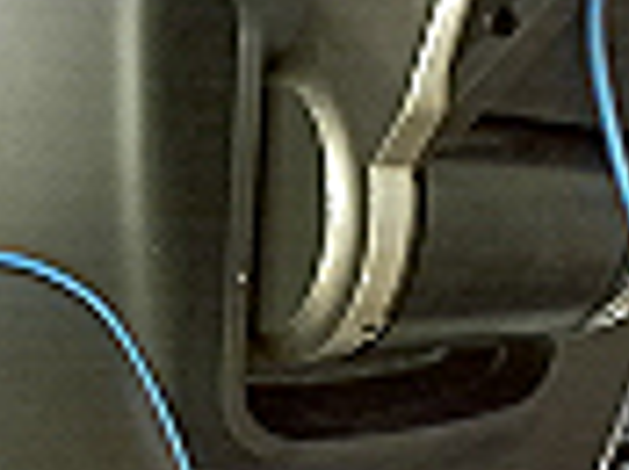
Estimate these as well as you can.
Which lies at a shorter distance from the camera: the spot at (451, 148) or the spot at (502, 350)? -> spot at (451, 148)
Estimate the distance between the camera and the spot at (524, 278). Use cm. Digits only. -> 25.7
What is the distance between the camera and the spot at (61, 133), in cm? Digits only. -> 24.8
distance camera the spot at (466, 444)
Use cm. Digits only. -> 35.6
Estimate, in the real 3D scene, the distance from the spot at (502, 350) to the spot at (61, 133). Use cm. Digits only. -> 27.2
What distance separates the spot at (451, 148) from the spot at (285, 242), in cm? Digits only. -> 6.7
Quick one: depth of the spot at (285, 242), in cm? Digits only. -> 24.3
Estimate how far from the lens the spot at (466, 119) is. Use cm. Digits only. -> 22.0
